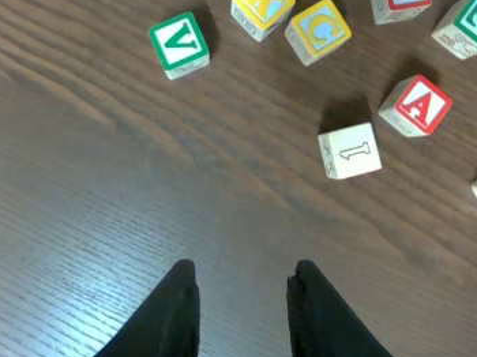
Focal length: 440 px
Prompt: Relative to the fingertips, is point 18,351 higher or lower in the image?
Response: Lower.

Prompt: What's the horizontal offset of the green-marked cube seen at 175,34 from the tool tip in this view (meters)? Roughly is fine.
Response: Left by 0.04 metres.

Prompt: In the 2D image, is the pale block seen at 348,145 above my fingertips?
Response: Yes.

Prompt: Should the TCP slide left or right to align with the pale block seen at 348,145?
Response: Right.

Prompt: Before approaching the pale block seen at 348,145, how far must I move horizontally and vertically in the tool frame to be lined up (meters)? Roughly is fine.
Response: Right by 0.07 metres, then down by 0.06 metres.

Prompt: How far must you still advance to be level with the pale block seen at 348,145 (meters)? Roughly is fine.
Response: 0.17 metres.

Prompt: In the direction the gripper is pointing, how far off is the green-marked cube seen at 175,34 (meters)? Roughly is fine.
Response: 0.20 metres.

